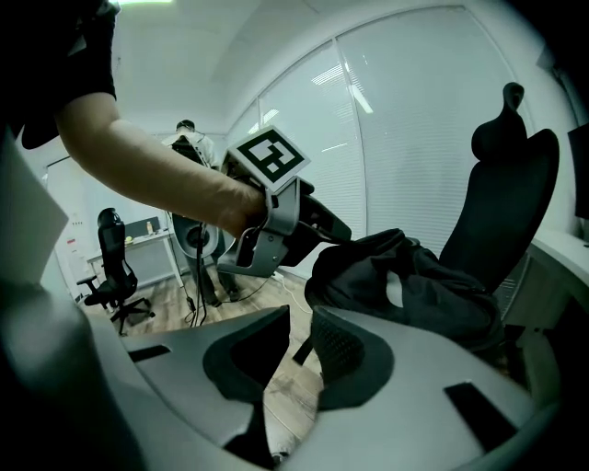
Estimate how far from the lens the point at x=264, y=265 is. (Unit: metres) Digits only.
0.142

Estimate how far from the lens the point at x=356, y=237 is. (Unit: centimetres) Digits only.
103.6

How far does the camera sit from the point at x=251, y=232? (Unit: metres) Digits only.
0.145

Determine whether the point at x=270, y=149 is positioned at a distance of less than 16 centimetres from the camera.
yes

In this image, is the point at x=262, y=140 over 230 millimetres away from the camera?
no

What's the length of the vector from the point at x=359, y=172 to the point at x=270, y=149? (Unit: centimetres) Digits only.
97.4

